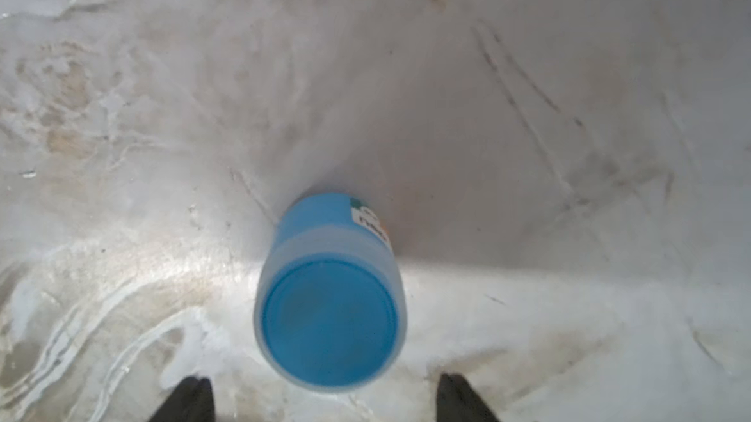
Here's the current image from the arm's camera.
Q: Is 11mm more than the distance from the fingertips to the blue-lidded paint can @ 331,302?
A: No
